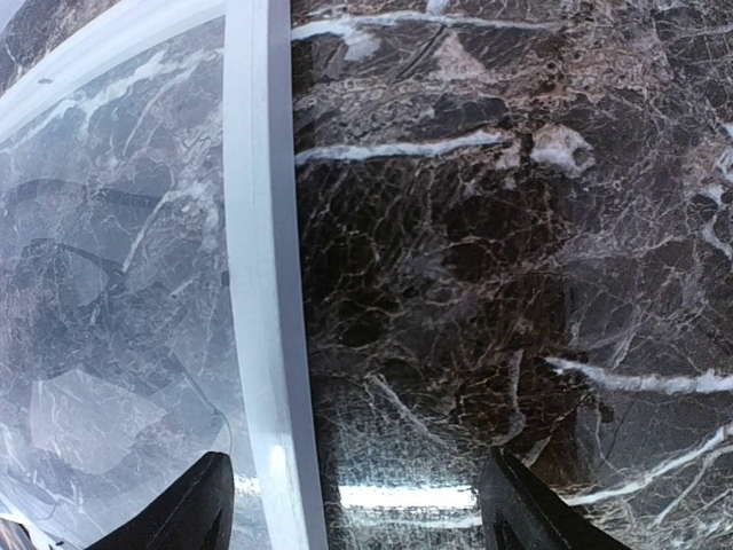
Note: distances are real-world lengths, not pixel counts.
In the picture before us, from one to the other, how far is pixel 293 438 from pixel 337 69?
10.9cm

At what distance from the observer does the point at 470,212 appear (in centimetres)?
9.8

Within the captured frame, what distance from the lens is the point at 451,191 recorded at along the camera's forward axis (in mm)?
99

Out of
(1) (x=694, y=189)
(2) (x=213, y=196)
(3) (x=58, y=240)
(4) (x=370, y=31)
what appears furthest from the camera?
(3) (x=58, y=240)

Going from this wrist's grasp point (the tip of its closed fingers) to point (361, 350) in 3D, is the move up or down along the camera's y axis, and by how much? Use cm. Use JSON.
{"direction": "up", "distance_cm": 3.1}

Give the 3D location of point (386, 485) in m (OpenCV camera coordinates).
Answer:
(0.010, 0.067, 0.114)

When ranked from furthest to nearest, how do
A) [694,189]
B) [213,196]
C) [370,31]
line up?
[213,196], [370,31], [694,189]

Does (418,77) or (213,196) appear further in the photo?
(213,196)

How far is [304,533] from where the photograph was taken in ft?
0.368

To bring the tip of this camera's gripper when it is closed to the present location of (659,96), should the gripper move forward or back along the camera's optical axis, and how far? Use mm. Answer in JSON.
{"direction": "back", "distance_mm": 17}

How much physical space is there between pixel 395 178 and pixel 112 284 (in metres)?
0.124

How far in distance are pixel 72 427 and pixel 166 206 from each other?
153 mm

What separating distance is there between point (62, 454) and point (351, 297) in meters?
0.229

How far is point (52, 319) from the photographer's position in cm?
16.6

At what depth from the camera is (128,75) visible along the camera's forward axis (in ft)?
0.431

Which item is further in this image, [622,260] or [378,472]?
[378,472]

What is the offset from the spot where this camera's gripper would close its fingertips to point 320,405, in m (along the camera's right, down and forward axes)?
(-0.012, -0.012, 0.024)

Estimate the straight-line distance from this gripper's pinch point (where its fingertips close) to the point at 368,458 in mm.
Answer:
22

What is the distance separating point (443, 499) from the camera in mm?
108

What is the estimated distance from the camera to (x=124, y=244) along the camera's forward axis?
0.139 metres

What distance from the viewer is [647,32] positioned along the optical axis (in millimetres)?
74

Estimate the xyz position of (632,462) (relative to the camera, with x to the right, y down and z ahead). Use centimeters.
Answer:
(8.3, 5.6, 8.8)

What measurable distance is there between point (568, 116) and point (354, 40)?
0.064 metres

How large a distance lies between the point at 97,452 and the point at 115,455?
0.059ft

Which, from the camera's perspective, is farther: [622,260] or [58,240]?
[58,240]

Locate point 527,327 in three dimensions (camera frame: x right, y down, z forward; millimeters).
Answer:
(45, 13, 96)

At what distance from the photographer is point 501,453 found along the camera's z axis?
0.089 meters
